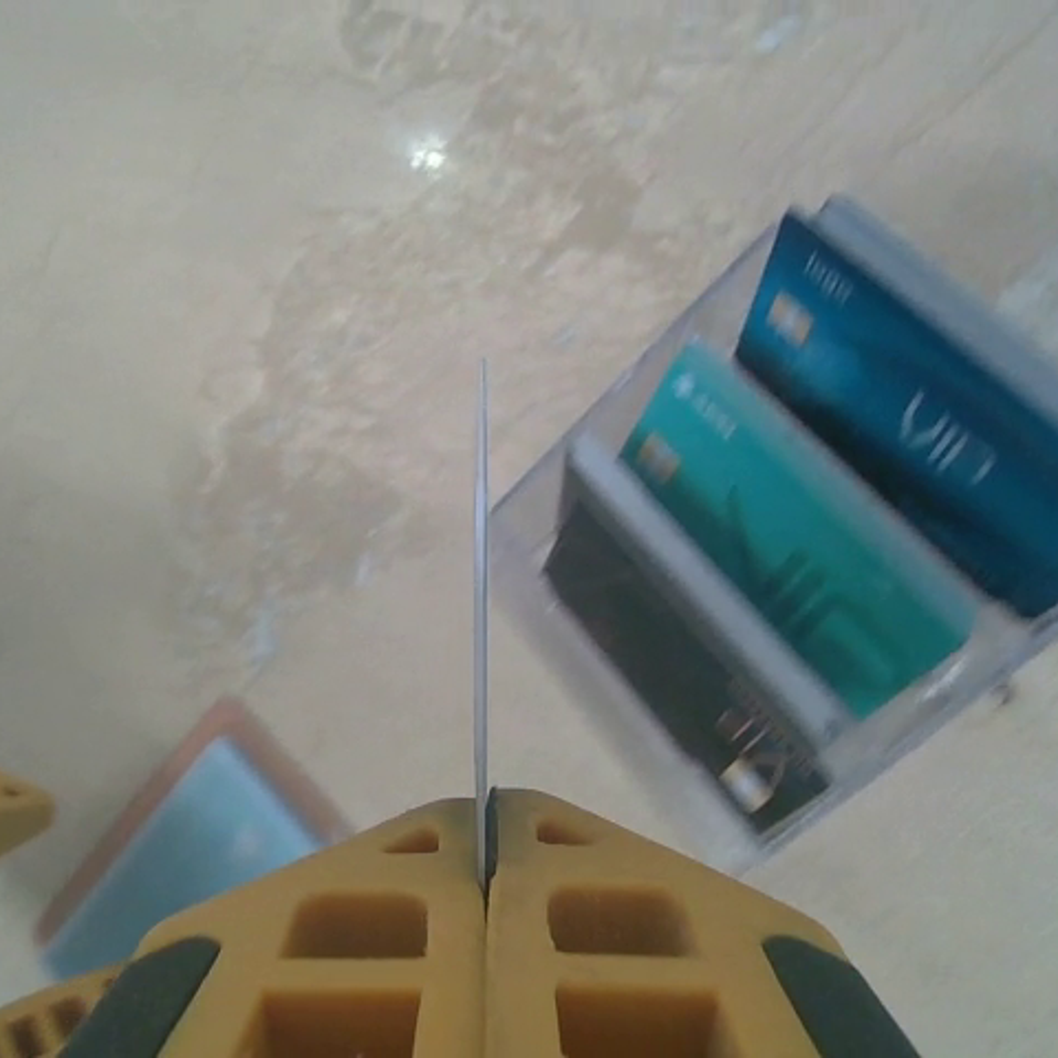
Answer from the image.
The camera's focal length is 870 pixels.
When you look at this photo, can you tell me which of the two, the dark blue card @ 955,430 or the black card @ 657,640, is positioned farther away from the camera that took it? The black card
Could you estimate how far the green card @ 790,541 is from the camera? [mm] 191 millimeters
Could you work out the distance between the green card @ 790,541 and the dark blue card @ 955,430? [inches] 1.6 inches
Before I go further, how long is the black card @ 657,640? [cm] 8.5 centimeters
